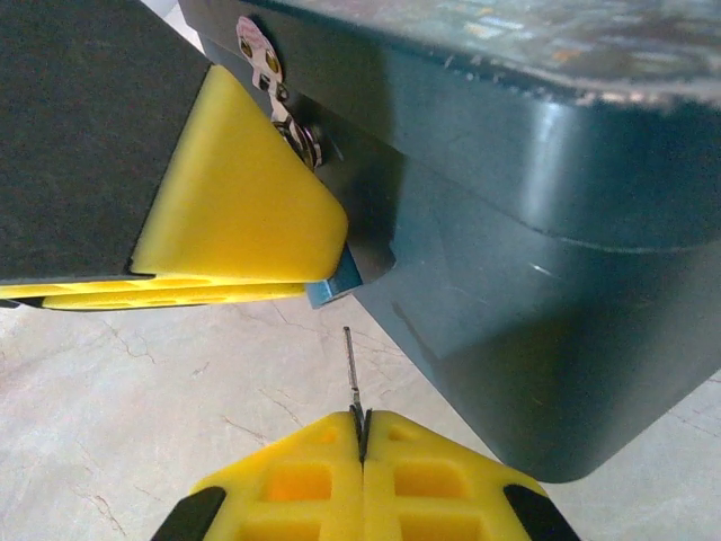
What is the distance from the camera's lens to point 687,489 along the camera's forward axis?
109 millimetres

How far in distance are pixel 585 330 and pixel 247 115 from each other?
62 millimetres

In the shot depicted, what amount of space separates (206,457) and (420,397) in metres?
0.098

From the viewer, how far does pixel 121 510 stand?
19.5 centimetres

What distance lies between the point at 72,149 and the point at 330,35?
42 millimetres

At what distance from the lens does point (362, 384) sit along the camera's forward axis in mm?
169

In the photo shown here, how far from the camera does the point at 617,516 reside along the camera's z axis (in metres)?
0.112

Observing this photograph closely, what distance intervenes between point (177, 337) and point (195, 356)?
23mm

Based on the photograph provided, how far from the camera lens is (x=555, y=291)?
2.44 inches

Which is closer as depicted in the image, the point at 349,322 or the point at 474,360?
the point at 474,360

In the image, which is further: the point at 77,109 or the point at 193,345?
the point at 193,345

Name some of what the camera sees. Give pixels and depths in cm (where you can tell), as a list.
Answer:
- table (135, 383): 23.6 cm
- key (352, 366)

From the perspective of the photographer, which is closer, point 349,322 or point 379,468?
point 379,468

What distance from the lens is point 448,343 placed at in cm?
10.4

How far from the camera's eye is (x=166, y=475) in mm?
193

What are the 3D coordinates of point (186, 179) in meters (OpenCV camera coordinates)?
(-0.025, -0.014, 0.065)

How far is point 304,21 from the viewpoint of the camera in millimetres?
76

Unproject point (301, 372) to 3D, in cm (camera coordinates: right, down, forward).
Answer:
(-2.3, 4.2, 18.6)
